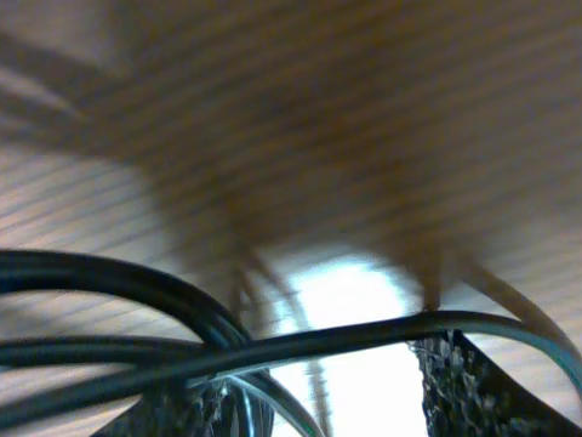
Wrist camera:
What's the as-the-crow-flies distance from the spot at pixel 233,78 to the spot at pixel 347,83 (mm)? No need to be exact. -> 20 millimetres.
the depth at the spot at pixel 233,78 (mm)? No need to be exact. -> 71 millimetres.
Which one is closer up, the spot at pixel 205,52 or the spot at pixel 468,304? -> The spot at pixel 205,52.
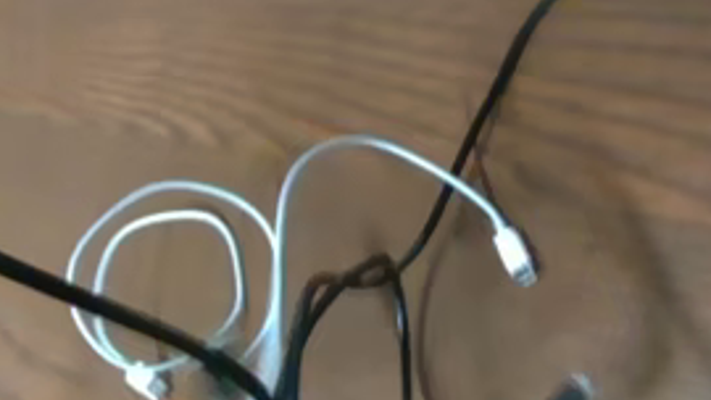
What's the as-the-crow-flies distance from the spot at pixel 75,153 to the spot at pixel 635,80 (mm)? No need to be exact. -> 508 millimetres.
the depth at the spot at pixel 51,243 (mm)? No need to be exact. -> 714 millimetres.
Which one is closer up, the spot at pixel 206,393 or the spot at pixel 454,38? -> The spot at pixel 454,38.
